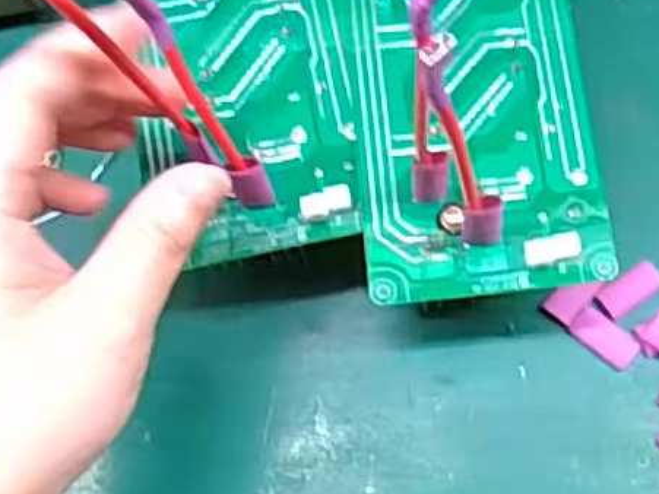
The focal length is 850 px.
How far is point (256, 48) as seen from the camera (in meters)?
0.31

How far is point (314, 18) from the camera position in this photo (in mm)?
308

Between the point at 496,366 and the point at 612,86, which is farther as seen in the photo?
the point at 612,86

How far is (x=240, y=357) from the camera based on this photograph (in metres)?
0.33

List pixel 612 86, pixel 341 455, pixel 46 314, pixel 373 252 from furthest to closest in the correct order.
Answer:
pixel 612 86 → pixel 341 455 → pixel 373 252 → pixel 46 314

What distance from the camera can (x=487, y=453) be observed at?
30.0cm

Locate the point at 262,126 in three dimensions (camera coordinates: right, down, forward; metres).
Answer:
(-0.022, -0.041, 0.297)

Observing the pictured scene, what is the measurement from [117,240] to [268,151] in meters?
0.07

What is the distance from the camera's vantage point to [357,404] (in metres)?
0.31

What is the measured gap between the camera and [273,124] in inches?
11.69

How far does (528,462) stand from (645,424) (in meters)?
0.04

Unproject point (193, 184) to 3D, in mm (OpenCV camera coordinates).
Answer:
(-38, -17, 246)

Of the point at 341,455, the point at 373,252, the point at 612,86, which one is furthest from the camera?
the point at 612,86

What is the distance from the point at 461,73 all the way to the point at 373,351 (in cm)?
10.6

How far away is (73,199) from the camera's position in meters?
0.28

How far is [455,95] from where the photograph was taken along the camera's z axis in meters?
0.29

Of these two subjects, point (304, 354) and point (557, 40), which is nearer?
point (557, 40)

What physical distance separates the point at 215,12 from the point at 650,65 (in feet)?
0.58

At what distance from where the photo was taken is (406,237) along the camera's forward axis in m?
0.28

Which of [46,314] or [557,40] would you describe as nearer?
[46,314]

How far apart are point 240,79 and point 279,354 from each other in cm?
10.2

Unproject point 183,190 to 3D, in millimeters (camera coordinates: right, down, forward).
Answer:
(-40, -15, 245)

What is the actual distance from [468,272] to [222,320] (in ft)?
0.35
